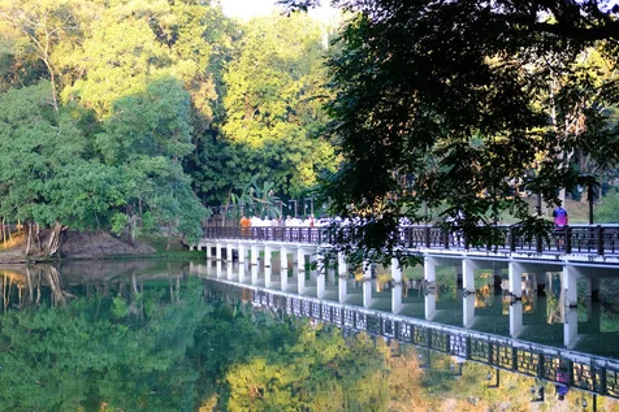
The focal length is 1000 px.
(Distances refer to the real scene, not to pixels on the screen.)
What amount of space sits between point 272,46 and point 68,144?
14856 mm

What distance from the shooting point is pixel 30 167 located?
4341 centimetres

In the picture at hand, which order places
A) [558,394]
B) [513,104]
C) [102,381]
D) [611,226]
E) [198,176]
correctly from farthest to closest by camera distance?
1. [198,176]
2. [611,226]
3. [102,381]
4. [558,394]
5. [513,104]

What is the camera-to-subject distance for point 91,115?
4775 cm

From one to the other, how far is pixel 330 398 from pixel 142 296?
56.7ft

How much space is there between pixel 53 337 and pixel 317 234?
16.4 m

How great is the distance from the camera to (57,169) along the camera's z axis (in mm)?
43415

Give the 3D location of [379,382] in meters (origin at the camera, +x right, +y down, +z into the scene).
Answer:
(1.08, 2.74, 15.55)

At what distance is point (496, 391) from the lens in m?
14.5

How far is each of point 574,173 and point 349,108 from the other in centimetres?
273

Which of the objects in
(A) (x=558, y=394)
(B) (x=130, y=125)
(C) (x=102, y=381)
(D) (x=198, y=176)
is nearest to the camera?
(A) (x=558, y=394)

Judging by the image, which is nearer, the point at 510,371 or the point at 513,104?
the point at 513,104

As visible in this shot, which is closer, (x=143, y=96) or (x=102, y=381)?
(x=102, y=381)

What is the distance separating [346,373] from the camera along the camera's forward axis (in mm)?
16579

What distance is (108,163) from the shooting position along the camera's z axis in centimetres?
4516

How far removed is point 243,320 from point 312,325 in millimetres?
2199

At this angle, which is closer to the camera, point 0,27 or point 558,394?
point 558,394

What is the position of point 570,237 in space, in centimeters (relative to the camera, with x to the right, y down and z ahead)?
(593, 71, 2297)

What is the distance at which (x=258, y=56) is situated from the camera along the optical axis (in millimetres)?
54311

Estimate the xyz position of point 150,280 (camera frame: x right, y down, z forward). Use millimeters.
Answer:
(-6008, 2796, 37578)

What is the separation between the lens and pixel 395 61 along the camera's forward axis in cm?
1047

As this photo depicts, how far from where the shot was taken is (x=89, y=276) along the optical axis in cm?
3947

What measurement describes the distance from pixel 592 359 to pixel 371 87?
8140 mm
